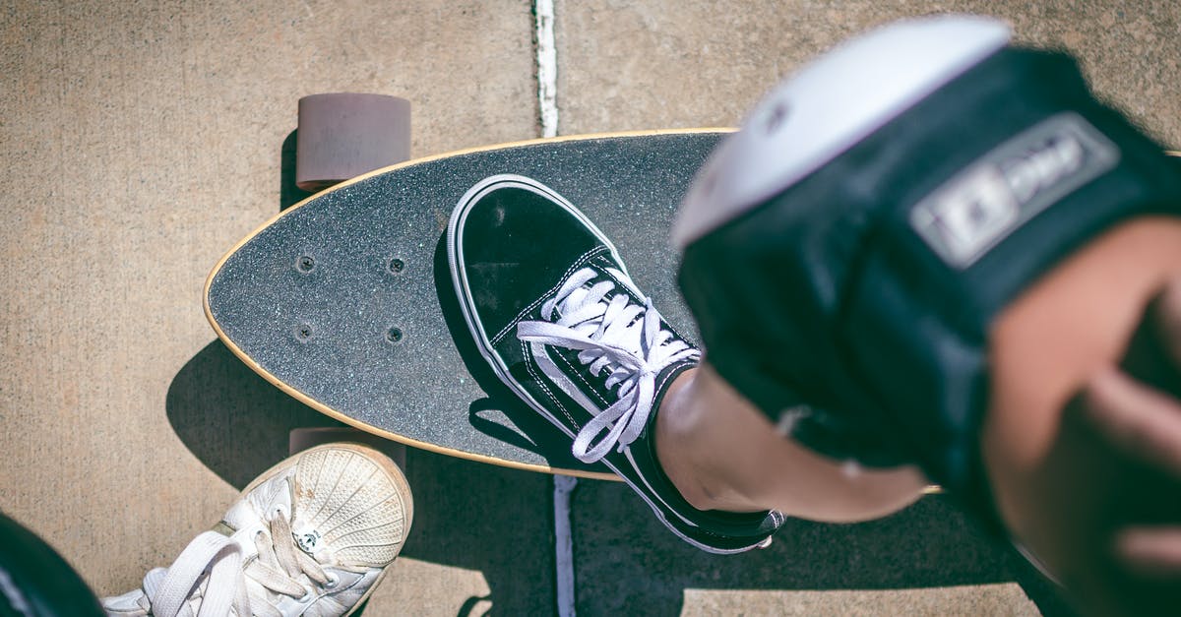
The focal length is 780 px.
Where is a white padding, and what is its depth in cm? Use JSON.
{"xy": [832, 112], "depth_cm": 24.6}
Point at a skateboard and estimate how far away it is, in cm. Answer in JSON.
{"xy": [400, 298], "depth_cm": 51.0}
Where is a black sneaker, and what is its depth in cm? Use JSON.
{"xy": [579, 341], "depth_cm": 46.5}
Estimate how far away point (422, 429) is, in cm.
50.3
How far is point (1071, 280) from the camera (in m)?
0.23
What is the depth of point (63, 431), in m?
0.53
